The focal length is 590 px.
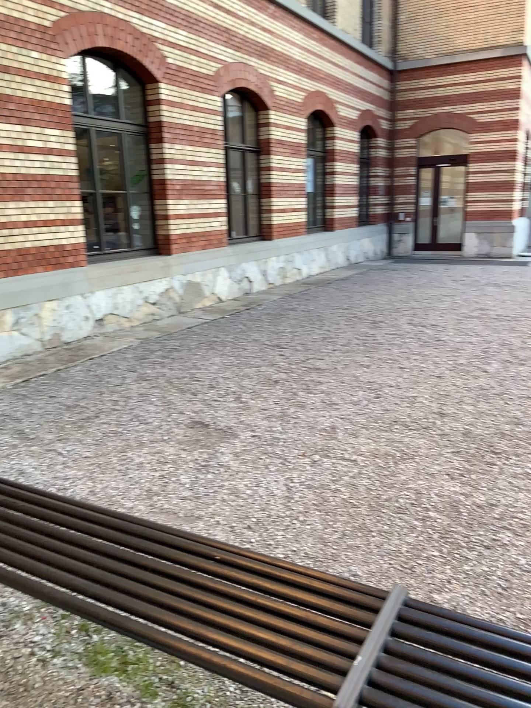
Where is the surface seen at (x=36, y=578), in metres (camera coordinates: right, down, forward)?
(-0.74, 0.75, 1.90)

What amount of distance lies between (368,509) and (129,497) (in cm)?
136

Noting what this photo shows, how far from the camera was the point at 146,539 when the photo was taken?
212 cm

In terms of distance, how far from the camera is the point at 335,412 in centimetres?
467

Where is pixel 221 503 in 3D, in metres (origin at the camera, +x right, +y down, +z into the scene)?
(-0.24, 0.89, 3.33)

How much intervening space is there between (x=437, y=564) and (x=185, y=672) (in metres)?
1.25

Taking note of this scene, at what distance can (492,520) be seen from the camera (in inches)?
120

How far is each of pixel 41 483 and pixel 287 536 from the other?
1.59m

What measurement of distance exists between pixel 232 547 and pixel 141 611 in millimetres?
427

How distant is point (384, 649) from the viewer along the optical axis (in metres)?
1.57

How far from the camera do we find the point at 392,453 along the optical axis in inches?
153

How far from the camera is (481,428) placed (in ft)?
13.8

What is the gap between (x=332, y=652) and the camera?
155 cm

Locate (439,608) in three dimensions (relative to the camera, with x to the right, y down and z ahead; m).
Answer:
(0.51, 0.76, 1.71)

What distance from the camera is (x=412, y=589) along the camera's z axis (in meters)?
2.54

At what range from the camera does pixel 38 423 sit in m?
4.54

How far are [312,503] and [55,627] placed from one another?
1476 mm
